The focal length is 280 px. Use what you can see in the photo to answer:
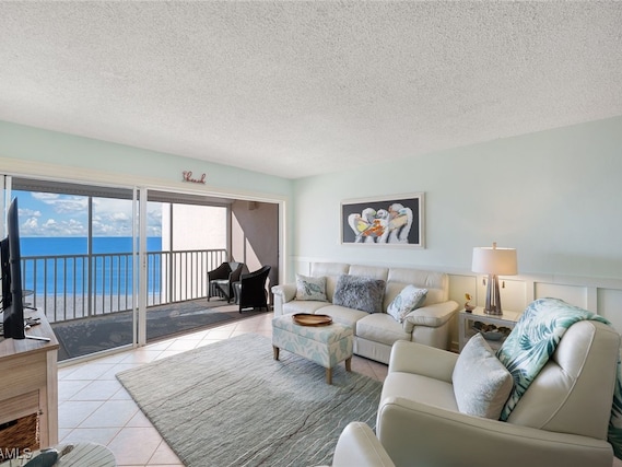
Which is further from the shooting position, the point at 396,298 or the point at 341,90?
the point at 396,298

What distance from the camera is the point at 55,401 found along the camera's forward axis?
143cm

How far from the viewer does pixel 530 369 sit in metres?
1.24

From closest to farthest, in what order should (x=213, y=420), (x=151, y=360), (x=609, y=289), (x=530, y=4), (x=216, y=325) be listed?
(x=530, y=4) → (x=213, y=420) → (x=609, y=289) → (x=151, y=360) → (x=216, y=325)

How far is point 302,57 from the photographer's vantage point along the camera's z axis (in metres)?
1.61

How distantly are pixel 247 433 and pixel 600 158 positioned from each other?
3683 millimetres

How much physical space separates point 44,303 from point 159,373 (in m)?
2.75

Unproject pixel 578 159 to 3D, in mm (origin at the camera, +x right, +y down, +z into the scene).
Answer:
(2475, -688, 2615)

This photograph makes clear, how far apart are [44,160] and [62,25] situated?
191 centimetres

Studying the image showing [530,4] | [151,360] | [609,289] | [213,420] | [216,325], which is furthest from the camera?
[216,325]

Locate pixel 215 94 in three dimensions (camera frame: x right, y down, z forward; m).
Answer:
(-0.70, -1.02, 2.02)

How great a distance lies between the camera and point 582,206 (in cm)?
260

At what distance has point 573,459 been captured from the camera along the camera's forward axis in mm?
1077

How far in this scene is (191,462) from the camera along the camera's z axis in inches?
63.6

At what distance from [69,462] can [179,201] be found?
5149 mm

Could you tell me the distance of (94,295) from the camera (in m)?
4.28

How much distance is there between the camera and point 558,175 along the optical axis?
2716 mm

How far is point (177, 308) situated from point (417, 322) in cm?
419

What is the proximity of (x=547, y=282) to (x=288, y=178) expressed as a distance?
3829 millimetres

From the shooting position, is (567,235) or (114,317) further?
(114,317)

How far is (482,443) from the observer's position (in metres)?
1.14

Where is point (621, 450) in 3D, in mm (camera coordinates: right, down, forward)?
(1290, 902, 1178)

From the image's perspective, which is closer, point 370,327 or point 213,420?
point 213,420
